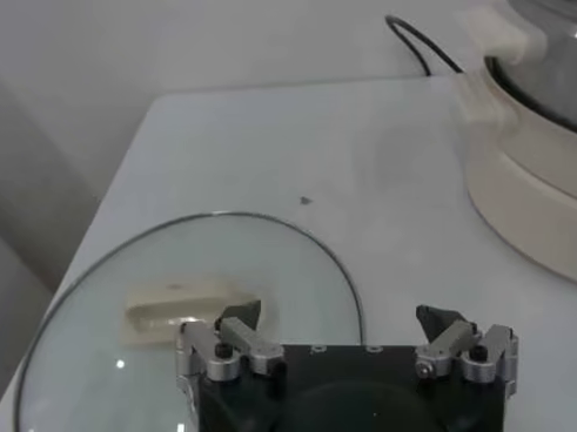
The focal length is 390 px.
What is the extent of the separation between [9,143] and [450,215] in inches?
29.94

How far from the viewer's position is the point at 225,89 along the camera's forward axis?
0.657 meters

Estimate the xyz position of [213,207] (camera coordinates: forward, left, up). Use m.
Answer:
(0.458, 0.086, 0.010)

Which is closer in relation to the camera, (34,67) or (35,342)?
(35,342)

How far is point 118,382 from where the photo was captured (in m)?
0.315

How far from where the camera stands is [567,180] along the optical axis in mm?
291

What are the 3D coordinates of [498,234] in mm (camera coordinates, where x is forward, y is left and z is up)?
(388, -221, -19)

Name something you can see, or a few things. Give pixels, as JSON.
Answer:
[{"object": "glass lid", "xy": [193, 290]}]

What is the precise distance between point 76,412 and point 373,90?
1.829 feet

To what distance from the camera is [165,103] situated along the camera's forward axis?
641 millimetres

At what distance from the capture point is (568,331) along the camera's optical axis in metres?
0.308

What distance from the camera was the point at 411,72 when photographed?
0.636m

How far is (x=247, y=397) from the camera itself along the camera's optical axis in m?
0.136

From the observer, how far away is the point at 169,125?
1.949 feet

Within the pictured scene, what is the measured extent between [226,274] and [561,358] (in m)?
0.300

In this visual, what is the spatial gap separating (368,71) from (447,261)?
388 mm

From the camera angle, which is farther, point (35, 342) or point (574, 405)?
point (35, 342)

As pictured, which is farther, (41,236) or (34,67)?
(41,236)
